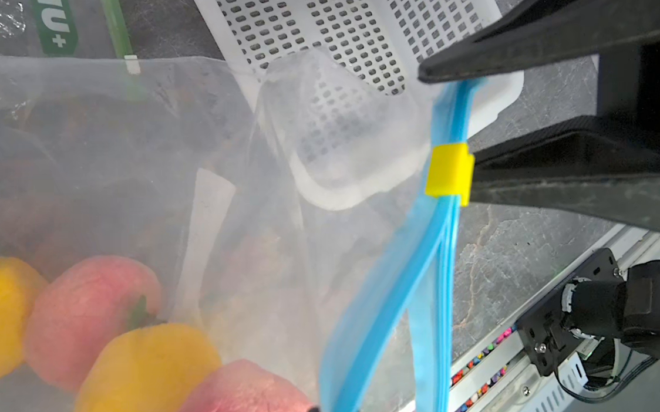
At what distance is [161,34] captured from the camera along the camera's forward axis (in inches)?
13.85

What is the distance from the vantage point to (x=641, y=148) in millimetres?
99

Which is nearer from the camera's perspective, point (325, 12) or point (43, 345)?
point (43, 345)

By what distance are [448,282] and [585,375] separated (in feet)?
1.735

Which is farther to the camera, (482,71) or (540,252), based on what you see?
(540,252)

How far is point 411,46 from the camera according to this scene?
0.441 m

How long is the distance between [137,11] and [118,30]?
2.6 centimetres

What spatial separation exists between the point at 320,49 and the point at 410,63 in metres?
0.108

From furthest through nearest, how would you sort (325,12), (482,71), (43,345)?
1. (325,12)
2. (43,345)
3. (482,71)

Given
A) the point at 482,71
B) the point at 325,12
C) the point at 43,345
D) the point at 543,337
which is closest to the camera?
the point at 482,71

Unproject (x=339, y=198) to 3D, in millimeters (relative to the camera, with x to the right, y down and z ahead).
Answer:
(6, -5, 285)

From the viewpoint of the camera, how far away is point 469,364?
1.443ft

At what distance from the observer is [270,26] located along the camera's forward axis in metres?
0.395

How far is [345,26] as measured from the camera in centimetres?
42.7

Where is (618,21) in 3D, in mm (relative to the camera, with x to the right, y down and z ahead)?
(66, -40, 92)

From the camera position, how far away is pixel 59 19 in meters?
0.320

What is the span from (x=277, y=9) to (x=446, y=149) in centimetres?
35.5

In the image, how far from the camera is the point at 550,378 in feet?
1.571

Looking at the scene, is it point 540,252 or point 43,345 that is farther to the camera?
point 540,252

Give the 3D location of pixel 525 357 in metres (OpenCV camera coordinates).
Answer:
(0.229, 0.166, 0.470)

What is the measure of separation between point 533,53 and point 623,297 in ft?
1.382

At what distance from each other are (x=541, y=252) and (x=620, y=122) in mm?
435

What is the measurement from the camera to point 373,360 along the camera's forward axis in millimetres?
85
